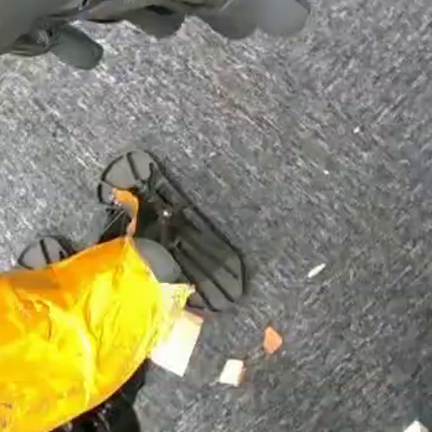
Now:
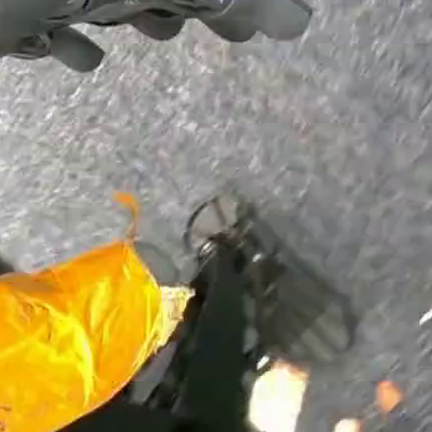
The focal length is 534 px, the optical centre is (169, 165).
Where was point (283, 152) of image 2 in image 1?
[197, 113]
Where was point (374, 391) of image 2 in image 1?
[260, 336]
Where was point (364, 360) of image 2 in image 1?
[254, 309]
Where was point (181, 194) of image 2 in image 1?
[97, 146]
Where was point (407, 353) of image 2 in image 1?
[292, 304]
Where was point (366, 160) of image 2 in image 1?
[273, 128]
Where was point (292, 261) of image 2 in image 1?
[197, 217]
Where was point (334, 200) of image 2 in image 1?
[241, 163]
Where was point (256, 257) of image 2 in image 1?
[165, 212]
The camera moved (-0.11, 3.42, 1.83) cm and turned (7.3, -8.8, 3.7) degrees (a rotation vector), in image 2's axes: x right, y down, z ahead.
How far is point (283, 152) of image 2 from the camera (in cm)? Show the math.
Match in image 1: (197, 113)
Lens distortion: small
With the camera's turn undone = (197, 113) rotated by (-7.3, 8.8, -3.7) degrees = (279, 177)
Disparity in y = 177 - 152 = 25 px
Pixels from centre = 177 - 165 = 12 px
Depth = (focal length * move down - pixels from centre * move ahead) / disparity = (534 * 3.42 - 12 * 1.83) / 25 = (1826.28 - 21.96) / 25 = 1804.32 / 25 = 72.2 cm
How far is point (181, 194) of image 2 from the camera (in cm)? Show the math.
Match in image 1: (97, 146)
Lens distortion: small
With the camera's turn undone = (97, 146) rotated by (-7.3, 8.8, -3.7) degrees = (181, 216)
Disparity in y = 216 - 194 = 22 px
Pixels from centre = 216 - 165 = 51 px
Depth = (focal length * move down - pixels from centre * move ahead) / disparity = (534 * 3.42 - 51 * 1.83) / 22 = (1826.28 - 93.33) / 22 = 1732.95 / 22 = 78.8 cm
